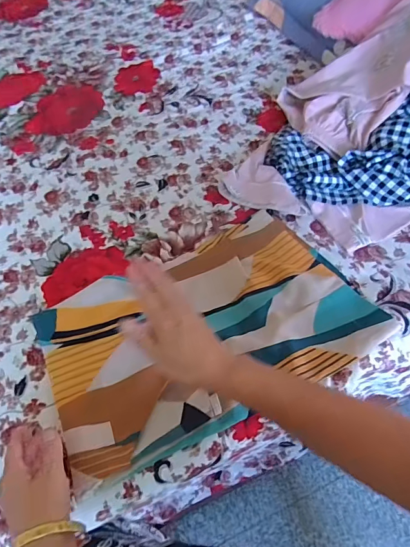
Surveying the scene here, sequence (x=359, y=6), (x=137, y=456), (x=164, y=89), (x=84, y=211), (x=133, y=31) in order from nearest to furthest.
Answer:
(x=137, y=456), (x=84, y=211), (x=359, y=6), (x=164, y=89), (x=133, y=31)

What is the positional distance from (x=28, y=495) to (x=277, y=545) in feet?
2.066

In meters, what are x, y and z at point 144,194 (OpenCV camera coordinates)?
(-0.105, -0.136, 0.657)

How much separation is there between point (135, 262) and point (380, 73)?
0.526 metres

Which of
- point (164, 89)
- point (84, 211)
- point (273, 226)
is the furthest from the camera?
point (164, 89)

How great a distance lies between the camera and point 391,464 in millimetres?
311

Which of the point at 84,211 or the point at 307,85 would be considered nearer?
the point at 84,211

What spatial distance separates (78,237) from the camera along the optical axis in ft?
2.009

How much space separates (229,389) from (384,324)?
22.7 centimetres

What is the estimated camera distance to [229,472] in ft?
1.870

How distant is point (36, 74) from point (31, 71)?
2.3cm

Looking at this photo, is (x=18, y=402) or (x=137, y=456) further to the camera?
(x=18, y=402)

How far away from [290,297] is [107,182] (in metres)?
0.383

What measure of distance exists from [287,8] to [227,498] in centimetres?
112.0

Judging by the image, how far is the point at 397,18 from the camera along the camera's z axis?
64.3 cm

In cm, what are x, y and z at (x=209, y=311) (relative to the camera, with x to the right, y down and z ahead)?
(0.7, 5.2, 51.8)

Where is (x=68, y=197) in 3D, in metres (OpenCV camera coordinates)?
(-0.236, -0.132, 0.659)

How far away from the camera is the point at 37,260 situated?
1.937 feet

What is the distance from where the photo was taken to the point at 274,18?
931 mm

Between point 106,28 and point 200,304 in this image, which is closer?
point 200,304

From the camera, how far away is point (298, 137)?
669mm

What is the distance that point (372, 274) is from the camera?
1.744ft

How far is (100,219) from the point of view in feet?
2.058
